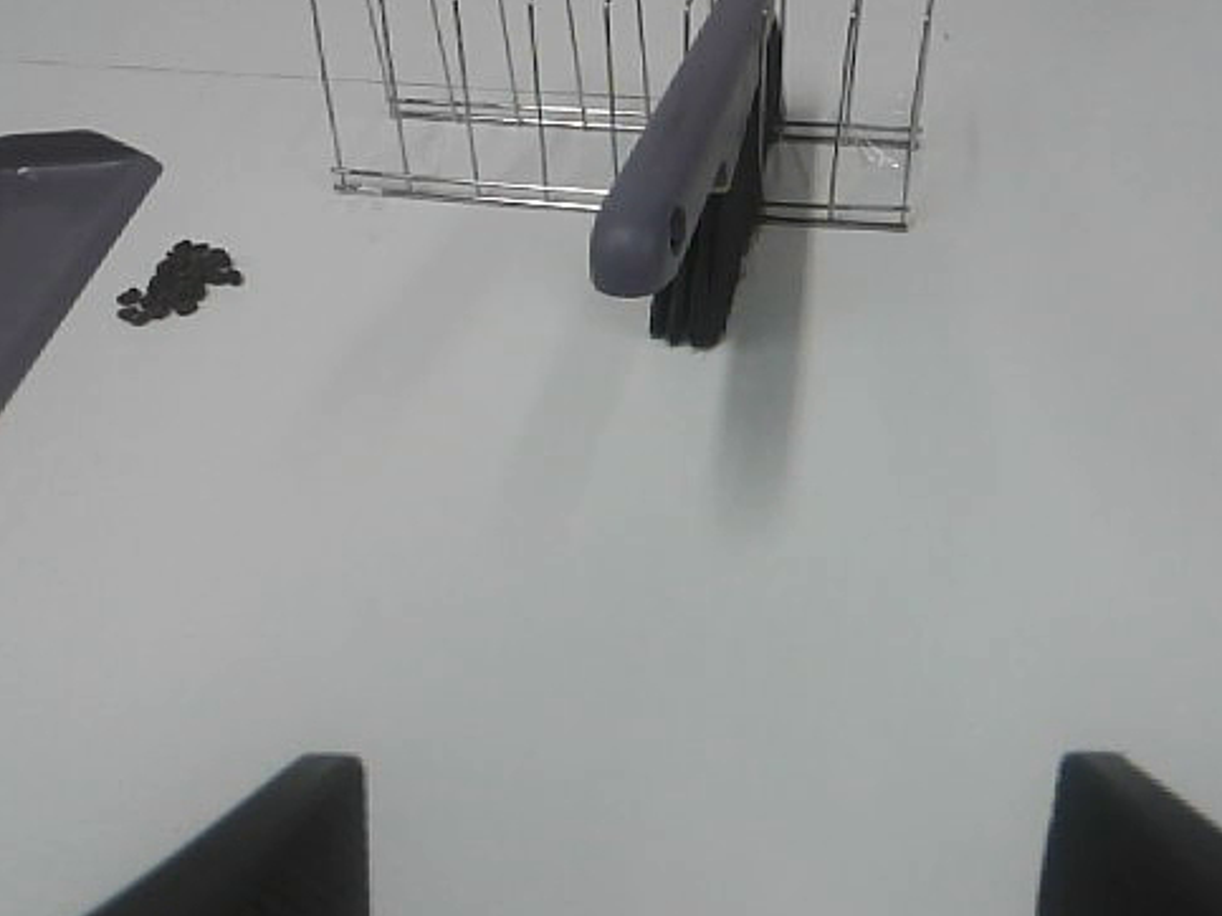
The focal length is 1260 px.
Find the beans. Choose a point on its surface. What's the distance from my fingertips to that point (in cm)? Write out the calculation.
Where the fingertips would meet: pixel (708, 841), depth ≈ 12.0 cm
Beans: pixel (183, 282), depth ≈ 60.7 cm
Forward = object depth − fingertip depth = 60.7 − 12.0 = 48.7 cm
Right of the fingertips ≈ -24.9 cm
Down from the fingertips ≈ -14.1 cm
Distance = √(forward² + right² + down²) = √(48.7² + (-24.9)² + (-14.1)²) = 56.5 cm
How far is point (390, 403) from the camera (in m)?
0.546
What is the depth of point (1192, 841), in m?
0.099
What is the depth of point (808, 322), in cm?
58.2
